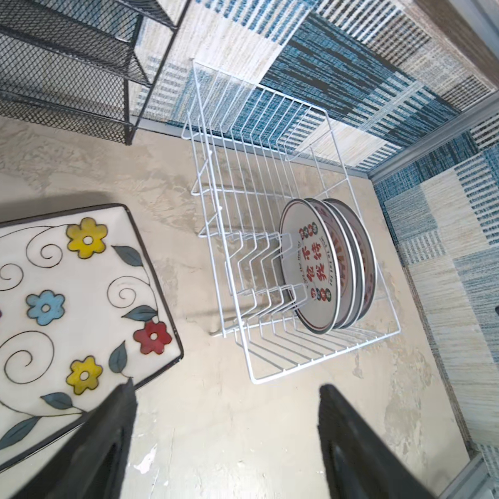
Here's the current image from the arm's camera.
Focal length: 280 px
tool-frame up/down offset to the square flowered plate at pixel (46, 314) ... Down: 0.112 m.
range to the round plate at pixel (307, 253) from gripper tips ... 0.384 m.
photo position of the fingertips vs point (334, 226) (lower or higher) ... Lower.
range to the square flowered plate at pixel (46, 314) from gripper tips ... 0.285 m.
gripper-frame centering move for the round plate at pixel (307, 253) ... Right: 0.127 m and down: 0.133 m.
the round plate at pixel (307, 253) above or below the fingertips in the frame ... Above.
